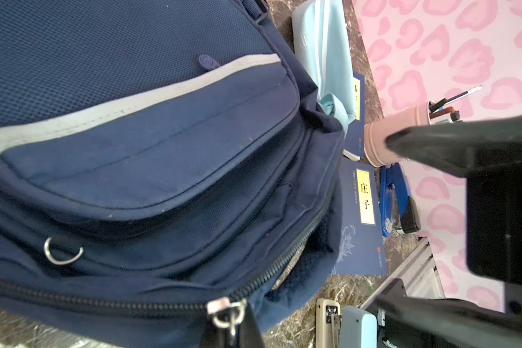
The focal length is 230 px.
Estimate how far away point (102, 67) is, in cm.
12.3
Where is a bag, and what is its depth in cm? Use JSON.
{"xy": [124, 143], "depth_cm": 10.8}
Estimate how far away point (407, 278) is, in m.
0.504
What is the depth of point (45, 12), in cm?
11.8
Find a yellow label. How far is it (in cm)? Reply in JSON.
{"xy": [364, 176], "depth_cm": 44.3}
